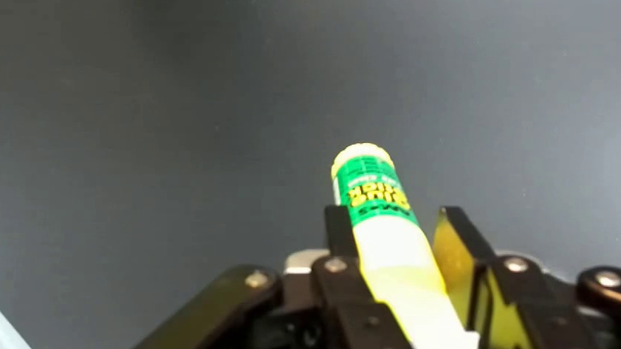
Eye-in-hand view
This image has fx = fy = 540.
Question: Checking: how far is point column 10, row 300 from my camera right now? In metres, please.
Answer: I'd say 0.453 metres.

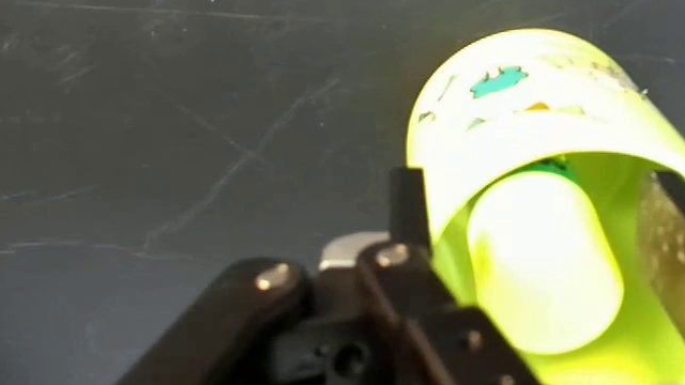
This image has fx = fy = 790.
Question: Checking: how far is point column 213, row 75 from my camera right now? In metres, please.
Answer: I'd say 0.272 metres.

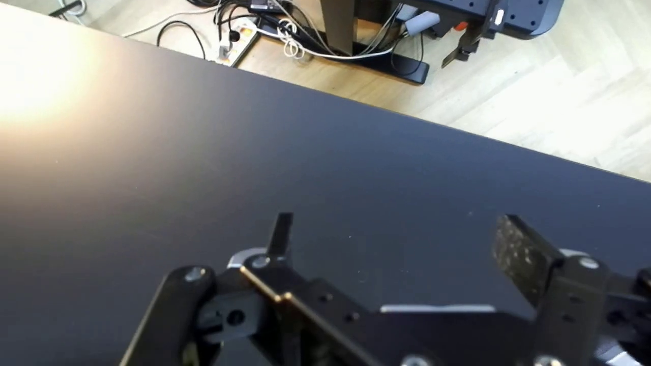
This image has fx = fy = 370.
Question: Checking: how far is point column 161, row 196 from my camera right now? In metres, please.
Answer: I'd say 0.625 metres.

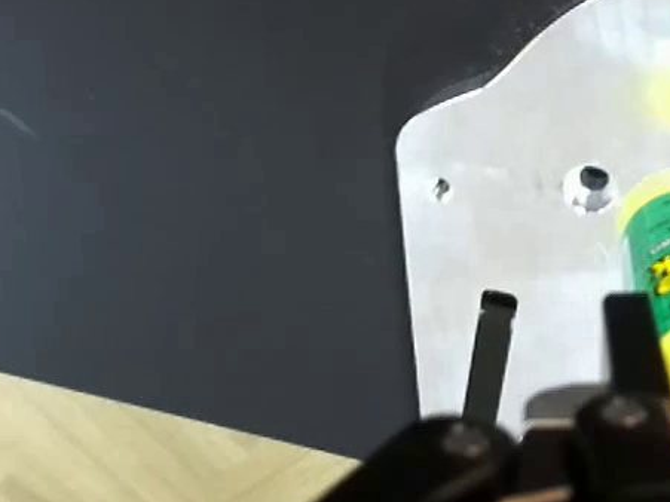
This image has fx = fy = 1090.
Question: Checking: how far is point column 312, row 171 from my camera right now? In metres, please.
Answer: I'd say 0.366 metres.

